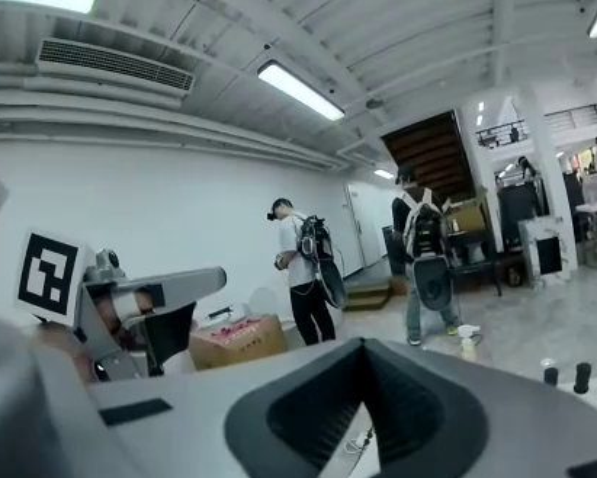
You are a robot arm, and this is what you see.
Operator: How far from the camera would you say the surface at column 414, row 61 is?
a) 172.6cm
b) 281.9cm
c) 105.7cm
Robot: a)
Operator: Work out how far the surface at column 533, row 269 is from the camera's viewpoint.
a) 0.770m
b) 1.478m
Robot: b)
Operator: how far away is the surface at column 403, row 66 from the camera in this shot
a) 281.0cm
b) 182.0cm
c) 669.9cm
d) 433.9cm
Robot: b)
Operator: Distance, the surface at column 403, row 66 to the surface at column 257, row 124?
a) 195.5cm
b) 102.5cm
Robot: a)
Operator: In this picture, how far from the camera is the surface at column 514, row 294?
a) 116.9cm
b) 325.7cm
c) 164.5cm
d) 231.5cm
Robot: c)
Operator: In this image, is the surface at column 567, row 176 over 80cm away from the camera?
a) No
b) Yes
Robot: b)
